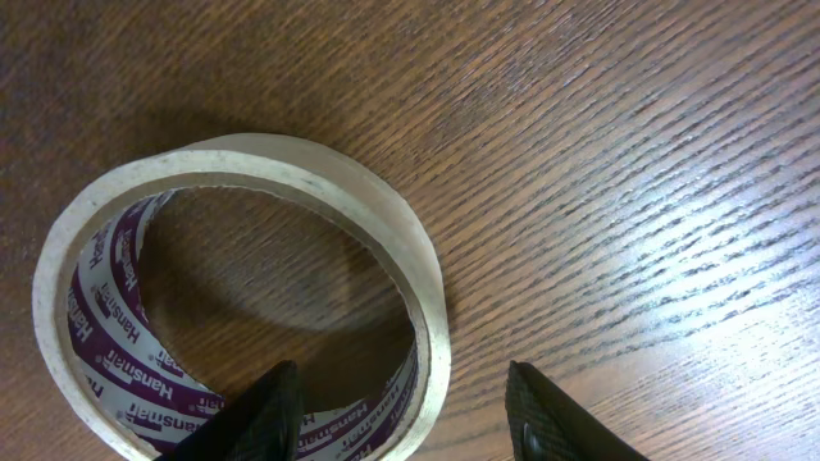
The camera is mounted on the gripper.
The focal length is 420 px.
am I lined up on the tape roll to within 4 cm
A: Yes B: No
B
